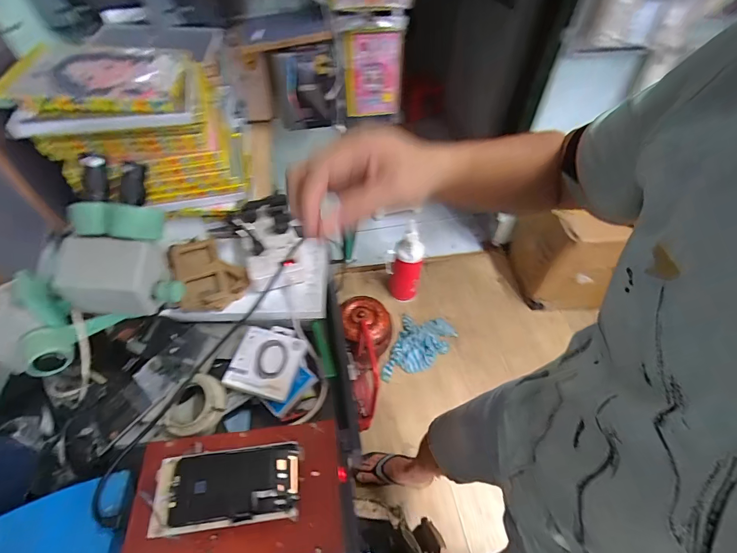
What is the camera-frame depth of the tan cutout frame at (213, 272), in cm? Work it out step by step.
Edges: (172, 273), (246, 273)
True size parallel to the image plane ≈ 14.0 cm
Size in the image = 246 − 172 = 74 px
Focal length ≈ 370 px
Distance = focal length × true size / size in the image = 370 × 14.0 / 74 = 70.0 cm
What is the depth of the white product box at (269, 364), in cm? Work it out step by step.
Edges: (282, 328), (251, 395)
True size parallel to the image plane ≈ 12.4 cm
Size in the image = √((282 − 251)² + (395 − 328)²) = 74 px
Distance = focal length × true size / size in the image = 370 × 12.4 / 74 = 62.0 cm
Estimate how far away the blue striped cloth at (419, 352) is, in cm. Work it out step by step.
Edges: (381, 379), (456, 331)
True size parallel to the image plane ≈ 38.2 cm
Size in the image = √((456 − 381)² + (379 − 331)²) = 89 px
Distance = focal length × true size / size in the image = 370 × 38.2 / 89 = 158.8 cm
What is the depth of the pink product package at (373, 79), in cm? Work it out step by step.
Edges: (373, 31), (373, 116)
True size parallel to the image plane ≈ 25.9 cm
Size in the image = 116 − 31 = 85 px
Distance = focal length × true size / size in the image = 370 × 25.9 / 85 = 112.7 cm
